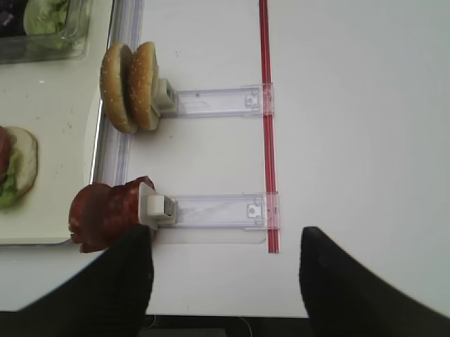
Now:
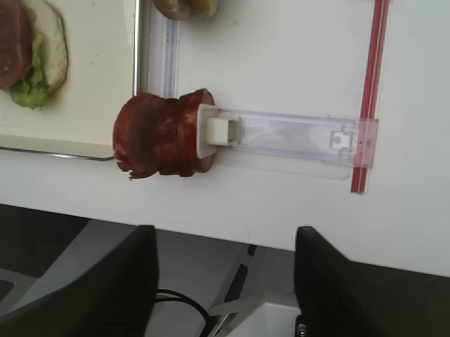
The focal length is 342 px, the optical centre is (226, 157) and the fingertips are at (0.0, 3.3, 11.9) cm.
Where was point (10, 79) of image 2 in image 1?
out of view
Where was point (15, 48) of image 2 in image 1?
out of view
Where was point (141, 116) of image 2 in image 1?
[94, 196]
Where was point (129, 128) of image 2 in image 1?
[83, 204]
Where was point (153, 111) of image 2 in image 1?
[105, 194]
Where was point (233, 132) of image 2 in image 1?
[171, 209]
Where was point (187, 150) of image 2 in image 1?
[130, 217]
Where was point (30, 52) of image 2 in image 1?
[7, 164]
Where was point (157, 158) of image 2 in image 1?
[106, 229]
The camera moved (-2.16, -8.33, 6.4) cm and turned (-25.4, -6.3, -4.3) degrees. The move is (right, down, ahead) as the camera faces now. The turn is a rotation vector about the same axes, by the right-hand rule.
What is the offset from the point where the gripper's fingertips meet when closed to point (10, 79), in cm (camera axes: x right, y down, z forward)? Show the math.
Match in image 1: out of view, so can't triangulate
Depth ≈ 28.7 cm
Right of the camera ≈ -17.9 cm
Down from the camera ≈ -6.5 cm
Offset = (right, down, depth) - fingertips = (-17.9, -6.5, 28.7) - (0.0, 3.3, 11.9) = (-17.9, -9.8, 16.8) cm
Between the fingers? no
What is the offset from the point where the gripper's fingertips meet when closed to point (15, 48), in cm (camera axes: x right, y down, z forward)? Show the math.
Match in image 1: out of view, so can't triangulate
Depth ≈ 28.4 cm
Right of the camera = (x - centre x) * depth / focal length = (15 - 226) * 28.4 / 342 = -17.5 cm
Down from the camera = (y - centre y) * depth / focal length = (48 - 157) * 28.4 / 342 = -9.1 cm
Offset = (right, down, depth) - fingertips = (-17.5, -9.1, 28.4) - (0.0, 3.3, 11.9) = (-17.5, -12.4, 16.5) cm
Between the fingers? no
